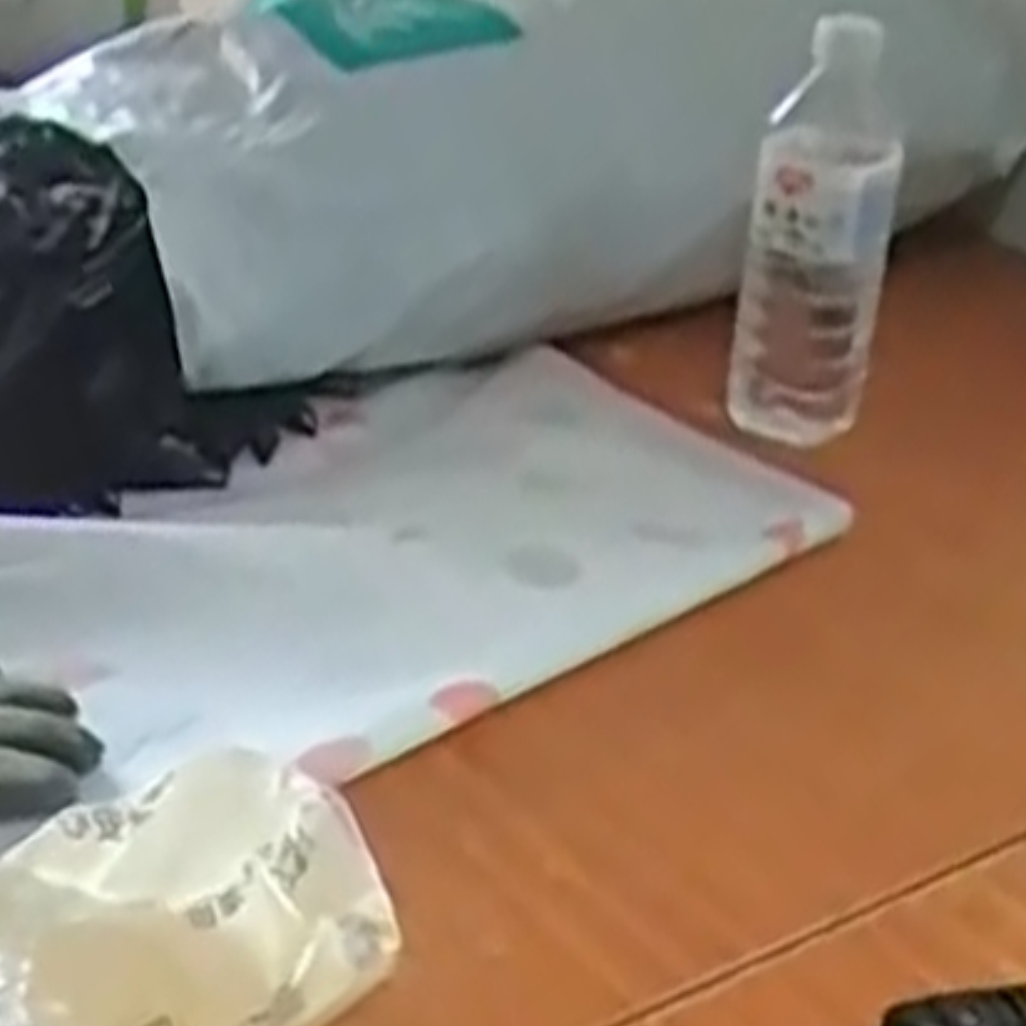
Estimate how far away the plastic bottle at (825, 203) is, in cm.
95.2
